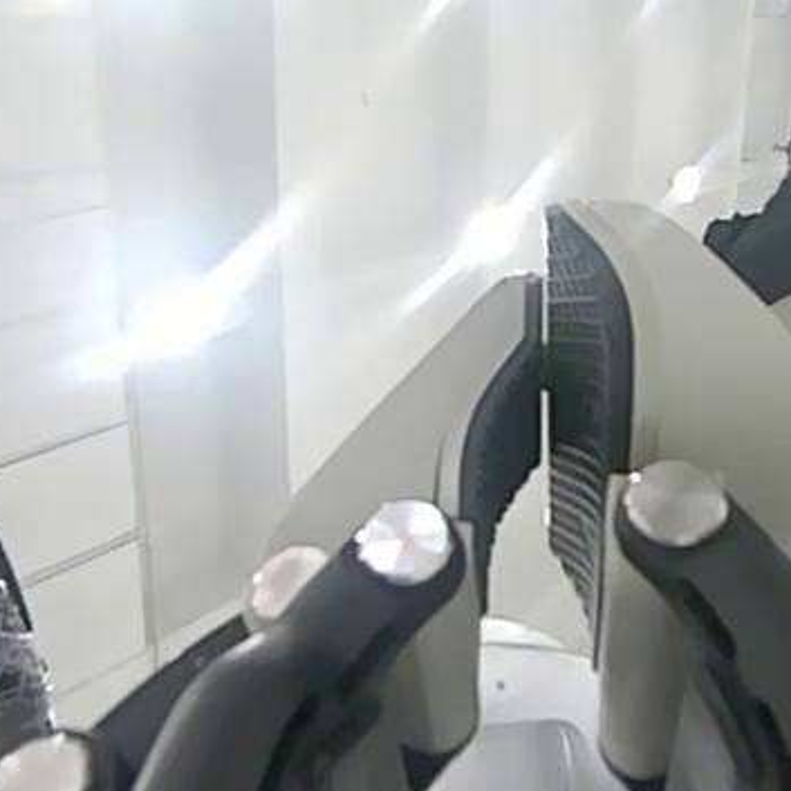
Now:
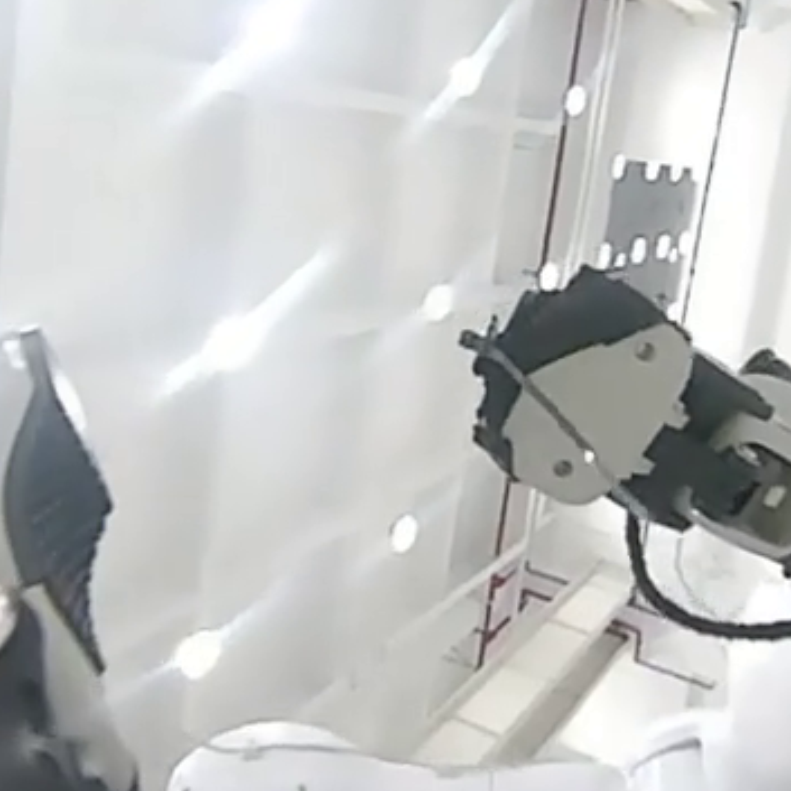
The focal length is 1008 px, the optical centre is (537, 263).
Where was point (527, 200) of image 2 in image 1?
[774, 70]
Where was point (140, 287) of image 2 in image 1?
[398, 190]
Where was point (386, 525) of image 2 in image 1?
hidden
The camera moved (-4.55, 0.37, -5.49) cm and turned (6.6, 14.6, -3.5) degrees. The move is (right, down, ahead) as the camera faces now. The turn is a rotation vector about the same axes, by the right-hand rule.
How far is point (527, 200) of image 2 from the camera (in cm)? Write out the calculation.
Same point in image 1: (774, 70)
Lens distortion: small
With the camera's turn undone = (774, 70) rotated by (-6.6, -14.6, 3.5) degrees = (519, 199)
Parallax in x = 519 − 527 = -8 px, too small to triangulate
Depth ≈ 828.2 cm
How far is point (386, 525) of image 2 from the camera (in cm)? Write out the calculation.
Same point in image 1: hidden, so can't triangulate
Depth ≈ 714.4 cm
